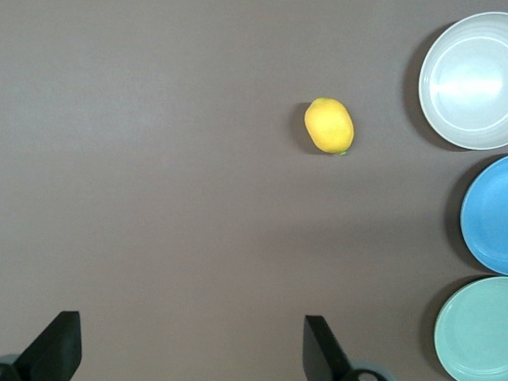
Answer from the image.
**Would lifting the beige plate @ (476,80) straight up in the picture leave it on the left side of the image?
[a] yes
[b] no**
b

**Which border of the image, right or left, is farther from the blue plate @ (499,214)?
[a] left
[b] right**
a

